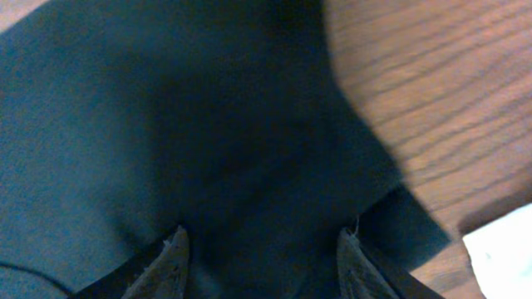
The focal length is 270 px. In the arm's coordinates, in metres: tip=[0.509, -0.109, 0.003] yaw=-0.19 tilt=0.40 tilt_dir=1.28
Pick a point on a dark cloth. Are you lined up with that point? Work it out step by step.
Dark cloth: at (179, 120)
Spot straight below the gripper: (262, 237)
Error right in the image: about -0.031 m
Error up in the image: about 0.045 m
Image right, in the arm's axes = (cos(yaw), sin(yaw)) = (cos(-0.19), sin(-0.19)) = (0.982, -0.189)
Image up, in the arm's axes = (-sin(yaw), cos(yaw)) = (0.189, 0.982)
Move = error right * image right + error up * image up = -0.031 * (0.982, -0.189) + 0.045 * (0.189, 0.982) = (-0.022, 0.050) m
New position = tip + move = (0.509, -0.109) + (-0.022, 0.050) = (0.487, -0.059) m
Length of the move = sqrt((-0.022)^2 + 0.050^2) = 0.055 m
Lined up (within 0.02 m)? 0.055 >= 0.02, so no
